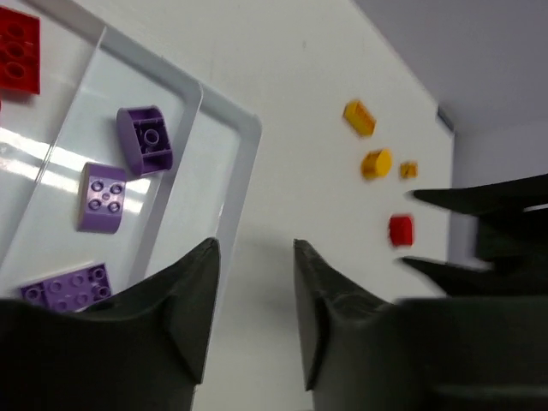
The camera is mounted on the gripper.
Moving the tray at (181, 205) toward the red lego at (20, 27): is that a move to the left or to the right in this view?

left

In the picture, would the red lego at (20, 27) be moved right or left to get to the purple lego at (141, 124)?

right

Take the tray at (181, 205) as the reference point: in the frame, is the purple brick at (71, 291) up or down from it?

down

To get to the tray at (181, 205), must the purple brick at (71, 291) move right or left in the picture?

right

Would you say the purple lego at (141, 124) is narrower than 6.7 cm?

yes

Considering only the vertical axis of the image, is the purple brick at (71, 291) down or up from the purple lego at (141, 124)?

down

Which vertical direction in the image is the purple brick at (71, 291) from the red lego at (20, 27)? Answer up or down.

down

